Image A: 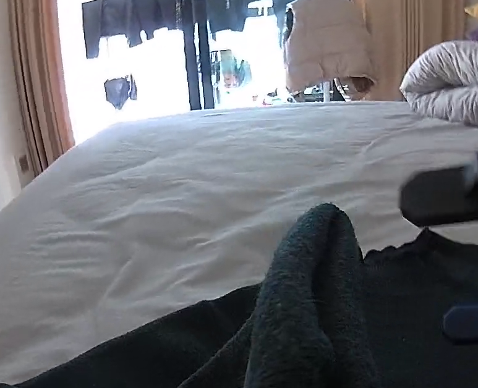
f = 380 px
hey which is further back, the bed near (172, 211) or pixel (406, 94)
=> Pixel (406, 94).
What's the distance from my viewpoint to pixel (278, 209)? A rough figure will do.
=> 25 in.
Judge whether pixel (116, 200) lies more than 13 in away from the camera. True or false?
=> True.
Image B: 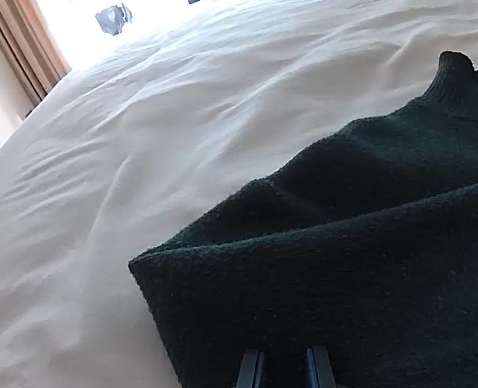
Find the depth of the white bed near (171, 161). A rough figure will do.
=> 11 in.
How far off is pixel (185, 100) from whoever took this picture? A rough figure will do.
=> 15 in.
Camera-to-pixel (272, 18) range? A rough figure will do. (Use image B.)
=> 23 in.
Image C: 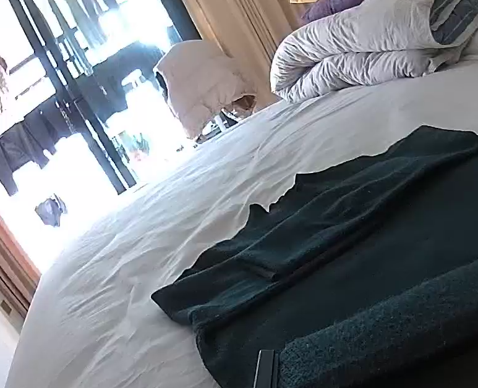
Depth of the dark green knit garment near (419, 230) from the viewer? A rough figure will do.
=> 15 in.
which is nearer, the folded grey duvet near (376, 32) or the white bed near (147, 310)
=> The white bed.
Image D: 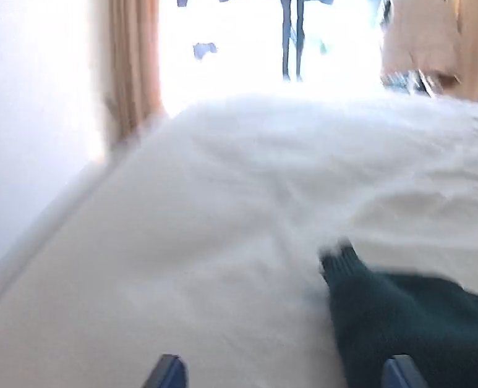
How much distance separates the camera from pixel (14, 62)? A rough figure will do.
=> 46 in.
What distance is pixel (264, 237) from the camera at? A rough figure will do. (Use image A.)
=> 22 in.
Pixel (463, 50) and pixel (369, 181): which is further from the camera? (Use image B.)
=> Pixel (463, 50).
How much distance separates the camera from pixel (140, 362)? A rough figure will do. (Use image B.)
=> 6 in.
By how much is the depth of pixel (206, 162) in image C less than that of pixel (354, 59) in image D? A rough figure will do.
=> 47 in.
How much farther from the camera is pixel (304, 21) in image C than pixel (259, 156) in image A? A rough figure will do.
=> 23 in.
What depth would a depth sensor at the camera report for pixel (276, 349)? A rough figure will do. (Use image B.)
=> 5 in.
